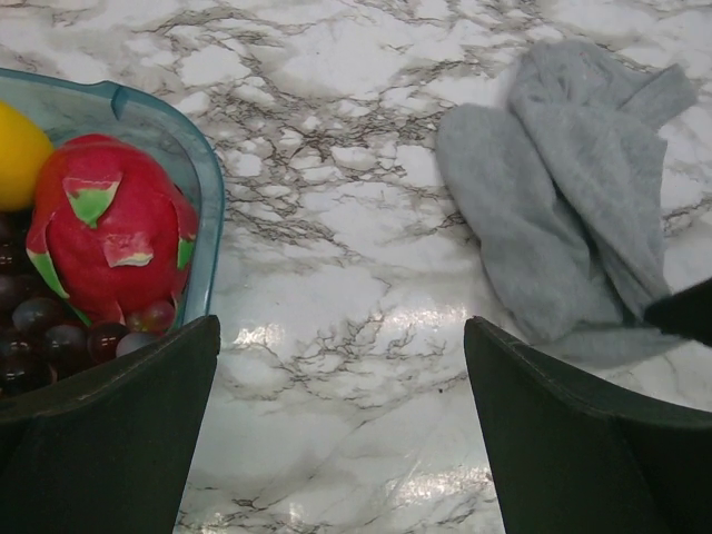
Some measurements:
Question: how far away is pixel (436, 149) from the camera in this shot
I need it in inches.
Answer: ~15.8 inches

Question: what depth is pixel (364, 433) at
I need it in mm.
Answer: ~328 millimeters

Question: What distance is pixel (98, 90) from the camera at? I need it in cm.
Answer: ~26.8 centimeters

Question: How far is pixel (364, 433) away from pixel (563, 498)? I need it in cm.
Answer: ~26.4 centimeters

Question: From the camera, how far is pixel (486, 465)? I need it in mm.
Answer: ~339 millimeters

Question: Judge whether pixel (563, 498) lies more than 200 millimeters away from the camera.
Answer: no

